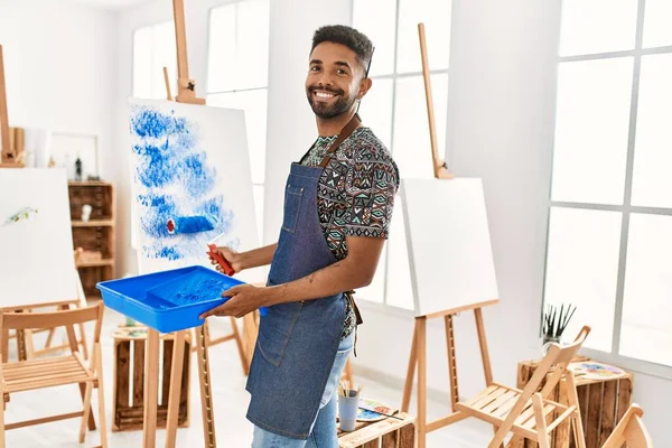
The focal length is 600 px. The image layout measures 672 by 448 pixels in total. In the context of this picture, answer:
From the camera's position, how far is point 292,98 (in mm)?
4500

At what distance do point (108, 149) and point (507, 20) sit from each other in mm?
4717

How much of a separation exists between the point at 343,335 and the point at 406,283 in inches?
95.9

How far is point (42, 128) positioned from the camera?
573 centimetres

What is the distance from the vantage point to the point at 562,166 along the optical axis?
3162 mm

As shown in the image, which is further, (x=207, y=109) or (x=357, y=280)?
(x=207, y=109)

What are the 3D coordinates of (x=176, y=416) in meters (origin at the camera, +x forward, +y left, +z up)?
(2.44, 0.65, -0.78)

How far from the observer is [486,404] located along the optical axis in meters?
2.59

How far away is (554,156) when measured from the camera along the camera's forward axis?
318cm

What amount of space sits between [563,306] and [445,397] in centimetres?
94

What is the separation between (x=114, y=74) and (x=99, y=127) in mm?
612

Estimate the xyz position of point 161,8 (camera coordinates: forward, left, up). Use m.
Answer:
(5.89, 1.71, 2.12)

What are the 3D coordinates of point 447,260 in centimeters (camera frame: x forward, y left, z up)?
(285, -53, -17)

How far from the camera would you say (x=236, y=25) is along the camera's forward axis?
516cm

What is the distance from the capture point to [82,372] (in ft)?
9.04

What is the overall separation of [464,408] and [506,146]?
1.48 metres

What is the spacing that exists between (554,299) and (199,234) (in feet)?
6.23

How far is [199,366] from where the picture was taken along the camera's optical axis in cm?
214

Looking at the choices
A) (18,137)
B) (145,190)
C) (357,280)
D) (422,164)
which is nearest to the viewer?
(357,280)

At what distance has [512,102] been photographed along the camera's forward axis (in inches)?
129

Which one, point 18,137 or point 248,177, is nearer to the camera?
point 248,177

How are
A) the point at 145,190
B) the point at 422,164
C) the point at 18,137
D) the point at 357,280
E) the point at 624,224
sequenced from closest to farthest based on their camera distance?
the point at 357,280, the point at 145,190, the point at 624,224, the point at 422,164, the point at 18,137
